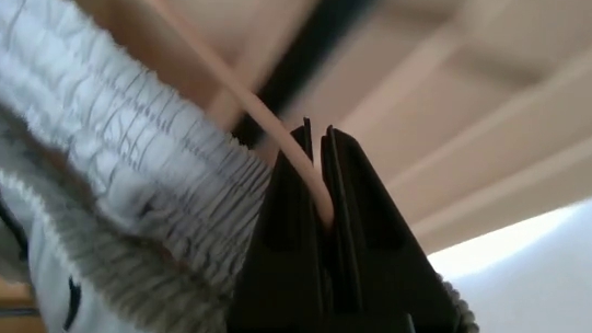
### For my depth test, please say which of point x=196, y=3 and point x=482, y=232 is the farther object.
point x=482, y=232

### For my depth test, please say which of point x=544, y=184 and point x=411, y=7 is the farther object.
point x=544, y=184

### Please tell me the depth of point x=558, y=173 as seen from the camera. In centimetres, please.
65.5 cm

